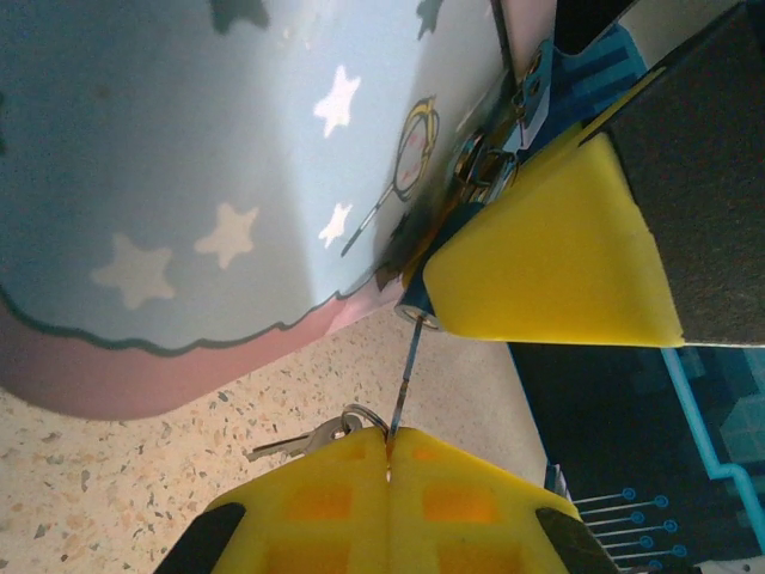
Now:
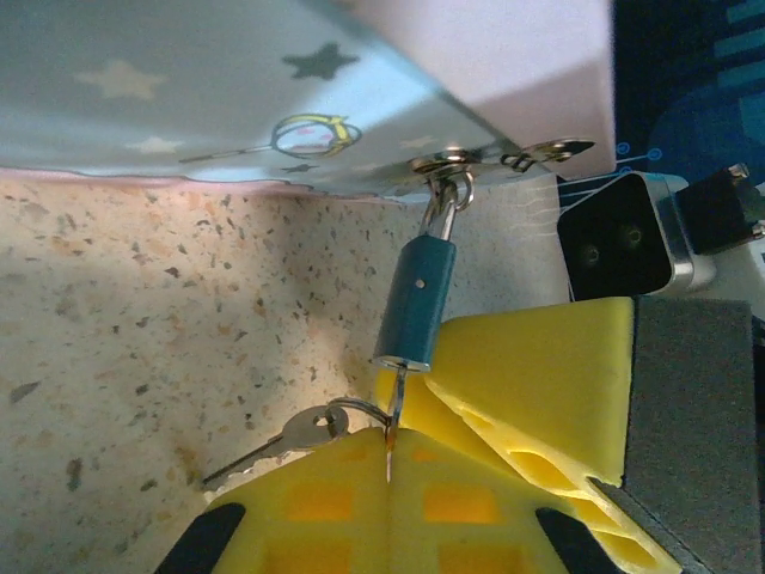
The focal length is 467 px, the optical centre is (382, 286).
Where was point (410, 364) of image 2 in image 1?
moved
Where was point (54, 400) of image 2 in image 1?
out of view
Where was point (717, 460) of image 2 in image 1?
out of view
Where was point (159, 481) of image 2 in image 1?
out of view
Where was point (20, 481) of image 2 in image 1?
out of view
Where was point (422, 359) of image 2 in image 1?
moved
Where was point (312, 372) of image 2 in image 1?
out of view
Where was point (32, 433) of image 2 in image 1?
out of view
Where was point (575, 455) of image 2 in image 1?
out of view
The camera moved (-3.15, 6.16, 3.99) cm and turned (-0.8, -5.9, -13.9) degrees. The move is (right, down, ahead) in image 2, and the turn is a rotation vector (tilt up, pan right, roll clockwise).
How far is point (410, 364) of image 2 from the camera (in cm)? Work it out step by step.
In image 1: it moved, so can't triangulate
Depth ≈ 8.8 cm
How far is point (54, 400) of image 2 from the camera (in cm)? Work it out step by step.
In image 1: out of view, so can't triangulate
Depth ≈ 6.6 cm
